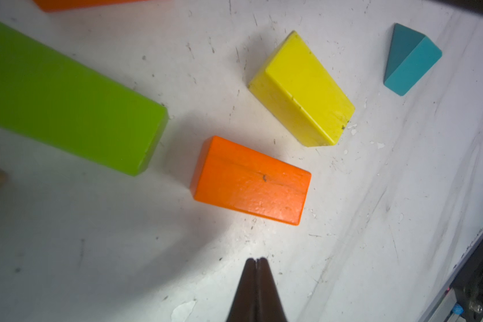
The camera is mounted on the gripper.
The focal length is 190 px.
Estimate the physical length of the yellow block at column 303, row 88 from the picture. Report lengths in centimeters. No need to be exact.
6cm
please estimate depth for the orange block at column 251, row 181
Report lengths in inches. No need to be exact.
4in
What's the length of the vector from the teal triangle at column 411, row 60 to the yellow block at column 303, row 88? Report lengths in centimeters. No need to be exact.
13cm
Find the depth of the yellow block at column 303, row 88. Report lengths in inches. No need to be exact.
4in
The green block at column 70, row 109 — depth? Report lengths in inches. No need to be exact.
3in
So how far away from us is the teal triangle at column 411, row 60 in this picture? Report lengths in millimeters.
166mm
